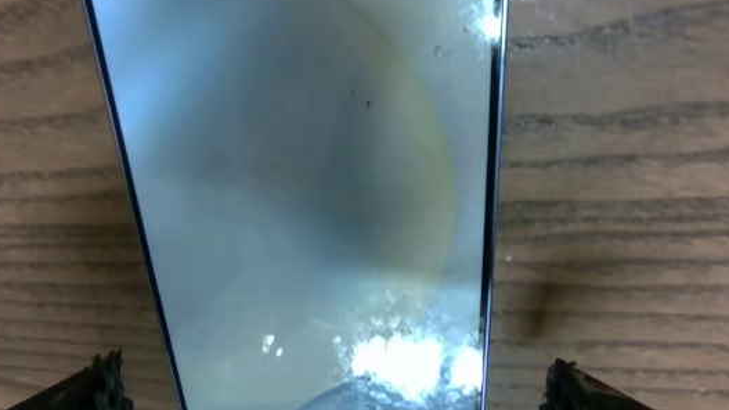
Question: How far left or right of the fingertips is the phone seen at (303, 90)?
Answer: Left 0.5 cm

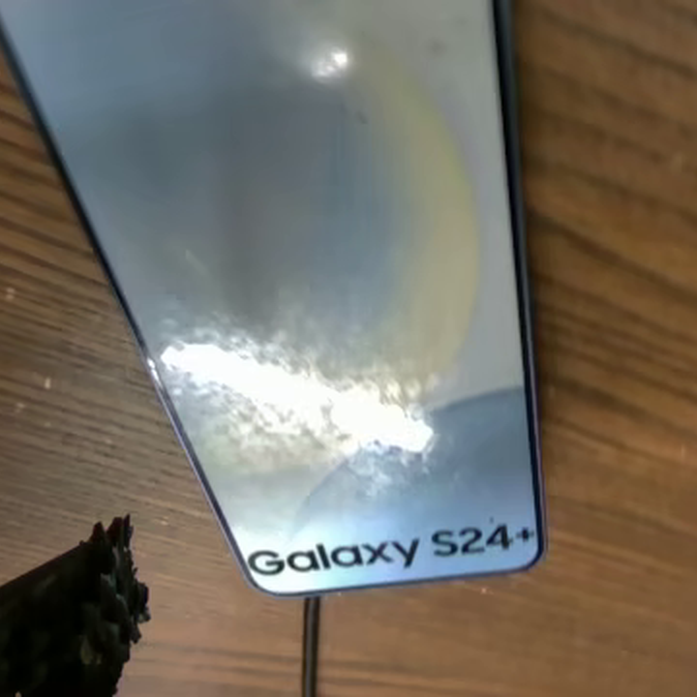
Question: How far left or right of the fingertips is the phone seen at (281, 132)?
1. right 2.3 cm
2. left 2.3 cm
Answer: 2.

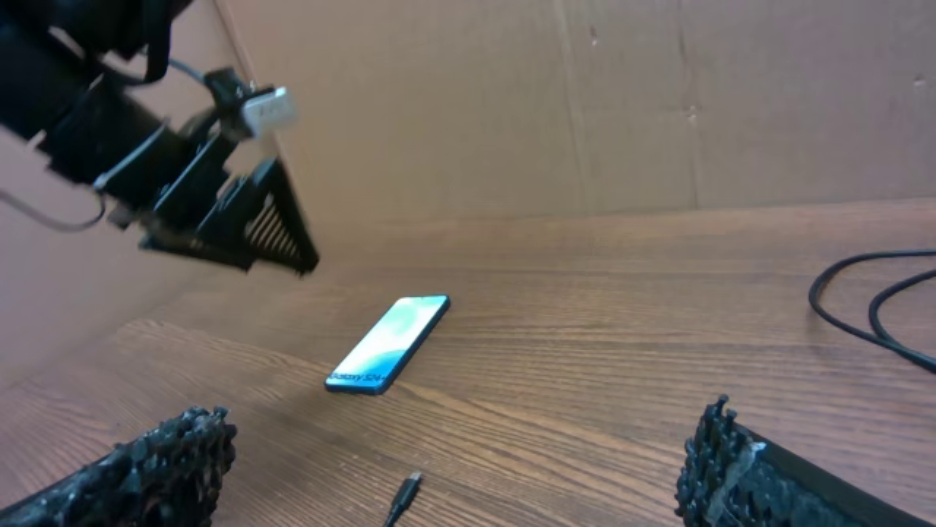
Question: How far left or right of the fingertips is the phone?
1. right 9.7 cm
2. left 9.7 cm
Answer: 2.

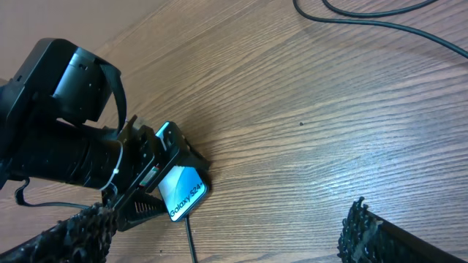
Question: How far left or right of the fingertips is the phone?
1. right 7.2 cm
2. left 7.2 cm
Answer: 2.

